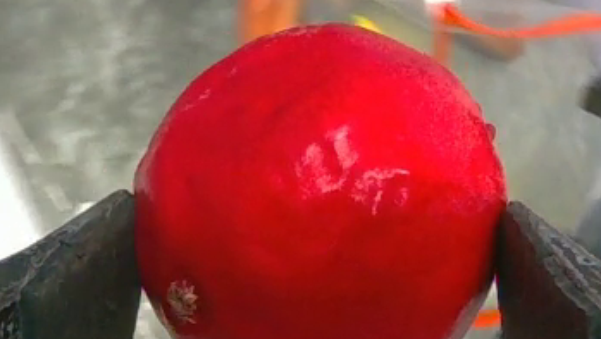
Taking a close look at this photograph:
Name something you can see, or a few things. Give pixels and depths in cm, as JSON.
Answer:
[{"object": "red round fruit", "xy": [319, 186], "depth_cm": 11.8}]

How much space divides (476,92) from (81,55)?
0.357m

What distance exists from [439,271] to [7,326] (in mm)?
67

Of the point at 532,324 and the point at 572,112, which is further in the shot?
the point at 572,112

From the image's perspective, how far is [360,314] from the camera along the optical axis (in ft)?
0.400

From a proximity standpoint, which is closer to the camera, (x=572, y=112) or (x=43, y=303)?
(x=43, y=303)

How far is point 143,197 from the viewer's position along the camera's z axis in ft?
0.435

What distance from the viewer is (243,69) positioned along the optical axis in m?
0.133

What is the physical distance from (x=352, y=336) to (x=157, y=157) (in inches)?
1.78

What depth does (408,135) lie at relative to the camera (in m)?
0.123

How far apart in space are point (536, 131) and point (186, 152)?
0.614 metres

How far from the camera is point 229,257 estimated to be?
12.1 cm

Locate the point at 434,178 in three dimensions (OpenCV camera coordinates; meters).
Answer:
(0.022, 0.001, 0.123)

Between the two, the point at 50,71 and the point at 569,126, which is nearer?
the point at 50,71

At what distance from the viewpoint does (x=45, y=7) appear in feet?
1.335

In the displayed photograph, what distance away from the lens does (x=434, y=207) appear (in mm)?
122

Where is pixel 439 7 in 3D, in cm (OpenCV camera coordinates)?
(5.1, -6.0, 26.8)

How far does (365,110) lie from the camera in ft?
0.405
